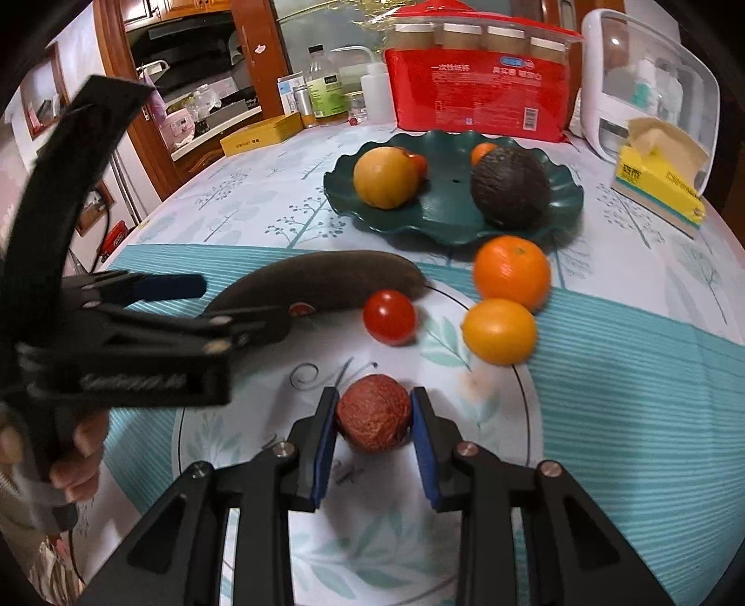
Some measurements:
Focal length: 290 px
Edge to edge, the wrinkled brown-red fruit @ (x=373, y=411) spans 0.03 meters.
